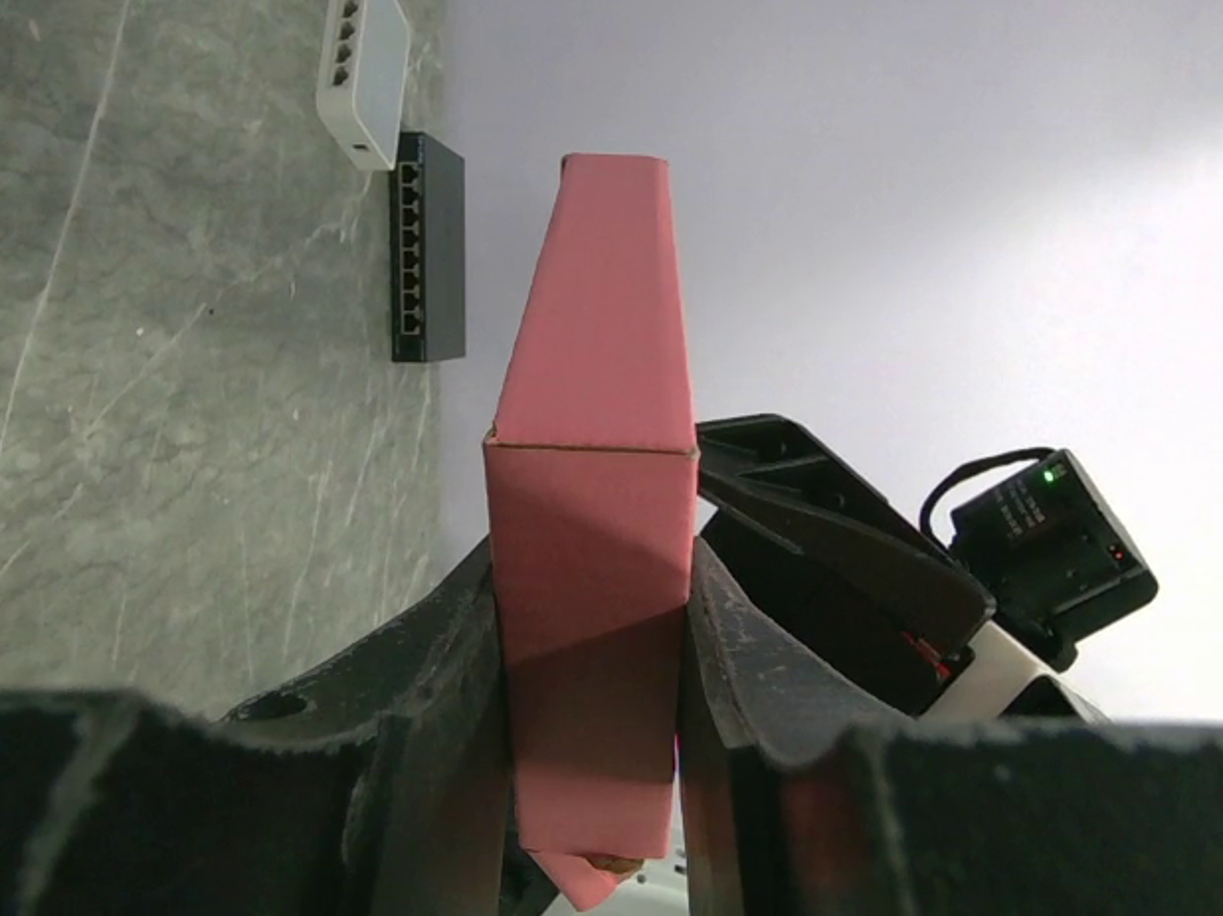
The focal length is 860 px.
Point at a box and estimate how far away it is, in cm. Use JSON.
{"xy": [590, 461], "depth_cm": 10.0}
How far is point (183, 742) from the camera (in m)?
0.039
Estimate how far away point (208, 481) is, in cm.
38.7
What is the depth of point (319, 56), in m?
0.480
